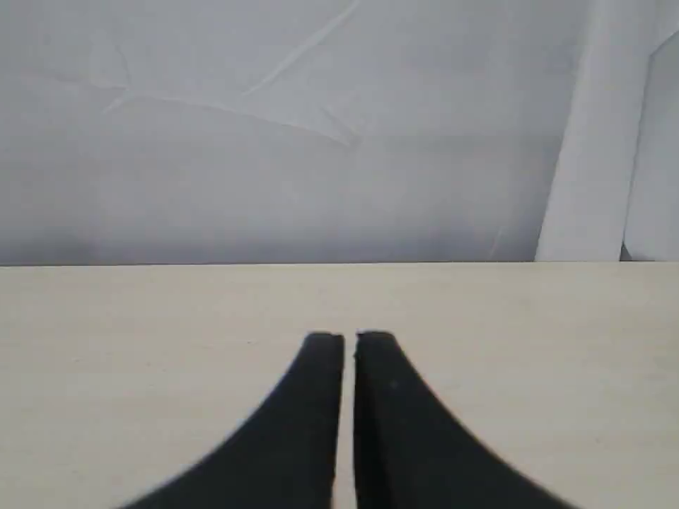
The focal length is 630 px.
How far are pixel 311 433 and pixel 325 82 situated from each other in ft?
1.99

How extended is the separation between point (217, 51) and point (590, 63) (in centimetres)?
37.9

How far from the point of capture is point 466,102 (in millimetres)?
665

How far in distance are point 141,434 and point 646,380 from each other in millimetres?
384

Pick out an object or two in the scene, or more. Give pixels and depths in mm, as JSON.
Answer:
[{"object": "grey-white backdrop", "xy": [240, 141], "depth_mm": 672}]

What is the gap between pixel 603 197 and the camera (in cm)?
69.6

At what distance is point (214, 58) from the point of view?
63.7 cm

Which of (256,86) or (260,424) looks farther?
(256,86)

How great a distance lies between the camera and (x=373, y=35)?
2.081 ft

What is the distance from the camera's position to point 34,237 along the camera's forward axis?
70.5cm

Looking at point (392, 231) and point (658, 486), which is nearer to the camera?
point (658, 486)

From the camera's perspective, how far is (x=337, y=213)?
709 mm

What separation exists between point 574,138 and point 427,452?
2.184 ft

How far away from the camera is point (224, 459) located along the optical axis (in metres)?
0.07

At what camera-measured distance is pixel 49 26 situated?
0.62 m

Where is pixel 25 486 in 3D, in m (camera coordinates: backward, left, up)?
(-0.385, 0.189, -0.139)

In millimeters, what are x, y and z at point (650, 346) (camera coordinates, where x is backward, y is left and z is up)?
(-553, -269, -80)

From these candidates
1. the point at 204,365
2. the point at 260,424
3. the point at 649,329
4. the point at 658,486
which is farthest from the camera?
the point at 649,329
